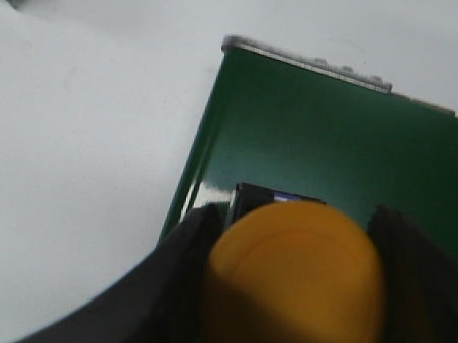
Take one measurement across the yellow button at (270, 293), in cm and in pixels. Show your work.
True size ≈ 3.9 cm
Edges: (203, 280), (383, 317)
Size in the image = √((383 - 203)² + (317 - 280)²) = 184 px
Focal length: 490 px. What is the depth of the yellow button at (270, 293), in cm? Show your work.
Depth = focal length · true size / size in the image = 490 · 3.9 / 184 = 10.4 cm
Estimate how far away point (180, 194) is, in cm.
21.2
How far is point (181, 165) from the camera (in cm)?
27.8
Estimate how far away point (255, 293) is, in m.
0.10
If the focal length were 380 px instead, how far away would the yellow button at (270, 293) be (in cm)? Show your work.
Depth = focal length · true size / size in the image = 380 · 3.9 / 184 = 8.1 cm
